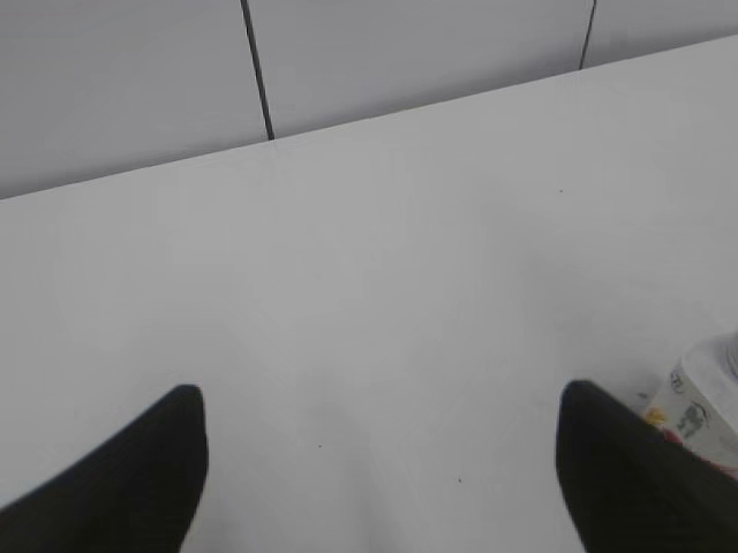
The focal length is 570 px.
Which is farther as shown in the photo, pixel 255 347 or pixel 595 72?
pixel 595 72

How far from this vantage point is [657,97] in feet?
1.990

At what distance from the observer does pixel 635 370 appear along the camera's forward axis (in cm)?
36.8

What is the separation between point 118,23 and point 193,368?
0.962 ft

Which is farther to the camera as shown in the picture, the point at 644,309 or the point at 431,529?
the point at 644,309

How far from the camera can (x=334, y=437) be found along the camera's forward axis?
34.1 centimetres

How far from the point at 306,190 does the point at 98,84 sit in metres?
0.199

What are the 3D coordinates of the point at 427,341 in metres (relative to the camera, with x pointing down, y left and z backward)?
(0.058, -0.040, -0.390)

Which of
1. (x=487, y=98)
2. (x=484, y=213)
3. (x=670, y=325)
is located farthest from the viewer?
(x=487, y=98)

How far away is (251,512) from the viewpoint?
0.312 metres

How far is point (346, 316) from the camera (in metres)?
0.409

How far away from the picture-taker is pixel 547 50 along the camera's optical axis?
0.622 meters

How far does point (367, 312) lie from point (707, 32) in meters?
0.585

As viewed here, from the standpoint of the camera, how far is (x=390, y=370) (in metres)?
0.374

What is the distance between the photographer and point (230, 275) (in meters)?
0.445

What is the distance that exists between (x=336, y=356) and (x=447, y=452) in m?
0.098

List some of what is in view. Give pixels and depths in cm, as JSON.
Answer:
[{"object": "yili changqing bottle", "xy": [698, 414], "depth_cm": 27.3}]

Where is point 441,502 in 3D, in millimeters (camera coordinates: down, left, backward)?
(133, -39, -310)
